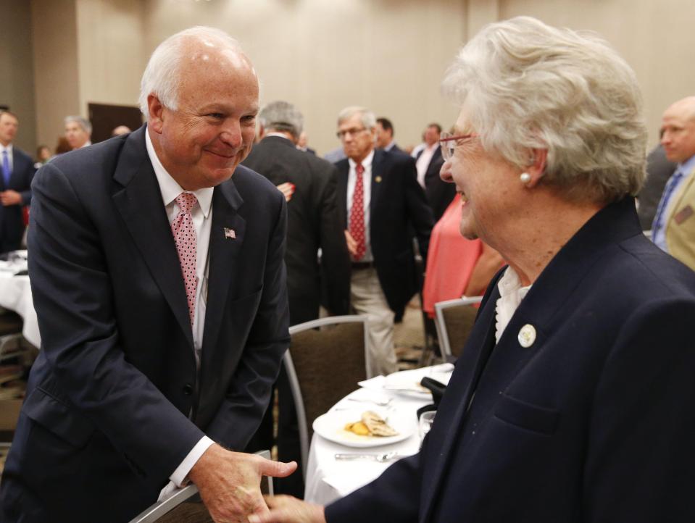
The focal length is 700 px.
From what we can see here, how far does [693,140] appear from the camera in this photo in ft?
15.6

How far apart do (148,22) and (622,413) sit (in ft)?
45.1

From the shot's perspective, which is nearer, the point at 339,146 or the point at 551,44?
the point at 551,44

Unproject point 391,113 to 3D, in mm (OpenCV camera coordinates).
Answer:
(782, -2620, 12305)

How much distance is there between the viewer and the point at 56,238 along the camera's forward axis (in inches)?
63.1

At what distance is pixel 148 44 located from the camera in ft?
43.4

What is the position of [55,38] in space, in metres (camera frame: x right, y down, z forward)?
(-5.10, -3.89, 12.15)

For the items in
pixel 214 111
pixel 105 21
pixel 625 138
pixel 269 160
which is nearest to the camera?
pixel 625 138

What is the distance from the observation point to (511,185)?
111 centimetres

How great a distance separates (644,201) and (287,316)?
502 centimetres

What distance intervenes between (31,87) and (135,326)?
492 inches

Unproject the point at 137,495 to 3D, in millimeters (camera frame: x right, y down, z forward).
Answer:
(-548, 610, 1816)

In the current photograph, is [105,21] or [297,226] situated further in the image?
[105,21]

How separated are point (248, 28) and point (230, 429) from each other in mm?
11933

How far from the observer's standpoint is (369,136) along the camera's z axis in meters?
4.90

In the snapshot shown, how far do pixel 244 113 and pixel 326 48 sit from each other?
11.3 meters

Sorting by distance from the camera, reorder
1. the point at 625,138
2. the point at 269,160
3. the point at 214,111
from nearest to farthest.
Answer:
the point at 625,138 → the point at 214,111 → the point at 269,160

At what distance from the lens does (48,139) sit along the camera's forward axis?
12.6 metres

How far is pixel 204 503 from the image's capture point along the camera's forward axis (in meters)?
1.54

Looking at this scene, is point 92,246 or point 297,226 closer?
point 92,246

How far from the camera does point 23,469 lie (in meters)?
1.74

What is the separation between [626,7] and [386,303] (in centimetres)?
818

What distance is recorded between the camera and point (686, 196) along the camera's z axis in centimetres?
362
